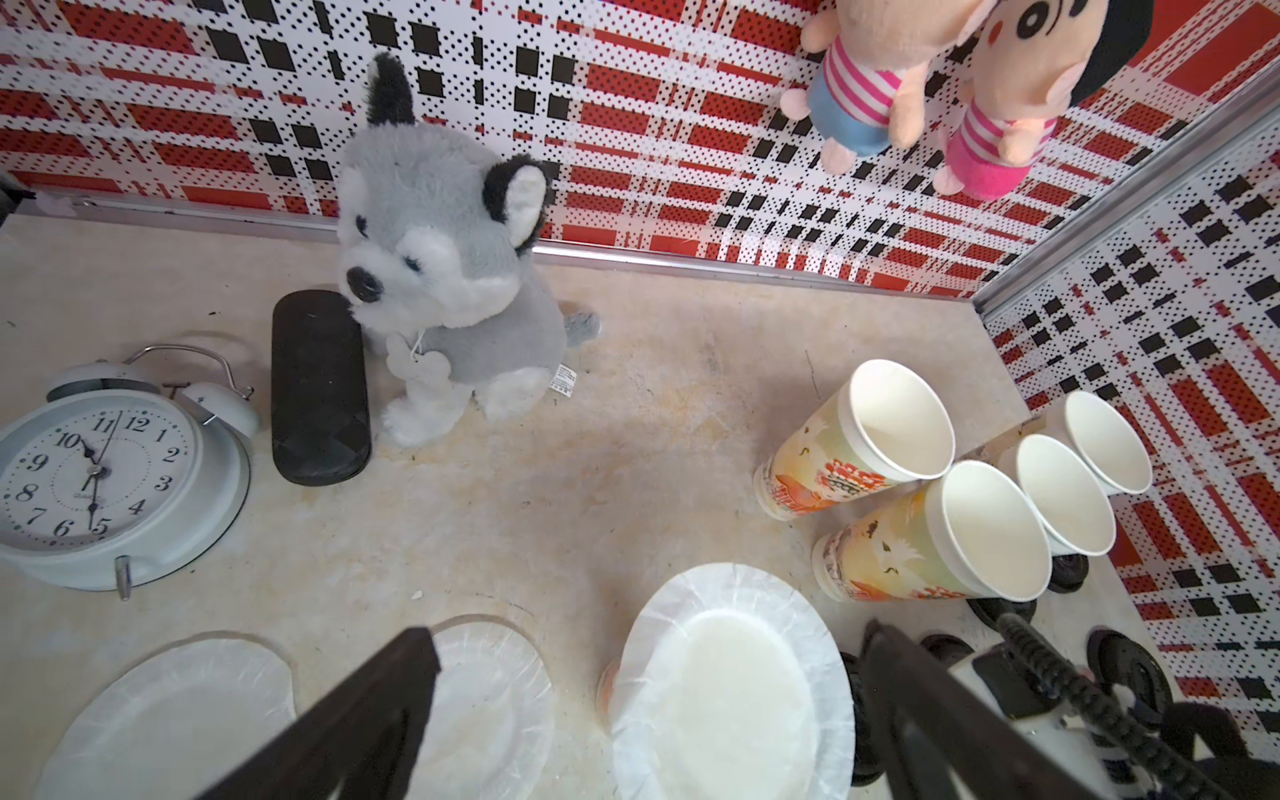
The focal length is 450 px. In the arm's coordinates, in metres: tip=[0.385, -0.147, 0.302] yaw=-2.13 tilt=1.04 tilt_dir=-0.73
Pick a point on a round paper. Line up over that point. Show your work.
Round paper: at (197, 707)
Where the gripper would land: (533, 678)
Error right in the picture ≈ -0.199 m
Error up in the picture ≈ -0.016 m
Picture right, in the arm's axes = (cos(yaw), sin(yaw)) = (cos(-2.13), sin(-2.13)) = (-0.531, -0.848)
Picture up, in the arm's axes = (-sin(yaw), cos(yaw)) = (0.848, -0.531)
Move = error right * picture right + error up * picture up = -0.199 * (-0.531, -0.848) + (-0.016) * (0.848, -0.531) = (0.092, 0.177) m
Target = tip + move = (0.385, -0.147) + (0.092, 0.177) = (0.477, 0.030) m
Length of the move = sqrt(0.092^2 + 0.177^2) = 0.199 m
Lined up to begin with (within 0.02 m)? 0.199 >= 0.02, so no
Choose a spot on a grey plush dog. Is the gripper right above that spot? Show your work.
Grey plush dog: at (447, 293)
Where the gripper would land: (533, 678)
Error right in the picture ≈ -0.087 m
Error up in the picture ≈ 0.181 m
Picture right, in the arm's axes = (cos(yaw), sin(yaw)) = (cos(-2.13), sin(-2.13)) = (-0.531, -0.848)
Picture up, in the arm's axes = (-sin(yaw), cos(yaw)) = (0.848, -0.531)
Move = error right * picture right + error up * picture up = -0.087 * (-0.531, -0.848) + 0.181 * (0.848, -0.531) = (0.200, -0.022) m
Target = tip + move = (0.385, -0.147) + (0.200, -0.022) = (0.585, -0.169) m
Length of the move = sqrt(0.200^2 + (-0.022)^2) = 0.201 m
Lined up (within 0.02 m)? 0.201 >= 0.02, so no
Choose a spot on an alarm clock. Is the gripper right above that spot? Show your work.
Alarm clock: at (122, 462)
Where the gripper would land: (533, 678)
Error right in the picture ≈ -0.272 m
Error up in the picture ≈ 0.107 m
Picture right, in the arm's axes = (cos(yaw), sin(yaw)) = (cos(-2.13), sin(-2.13)) = (-0.531, -0.848)
Picture up, in the arm's axes = (-sin(yaw), cos(yaw)) = (0.848, -0.531)
Move = error right * picture right + error up * picture up = -0.272 * (-0.531, -0.848) + 0.107 * (0.848, -0.531) = (0.235, 0.174) m
Target = tip + move = (0.385, -0.147) + (0.235, 0.174) = (0.620, 0.027) m
Length of the move = sqrt(0.235^2 + 0.174^2) = 0.292 m
Lined up (within 0.02 m)? 0.292 >= 0.02, so no
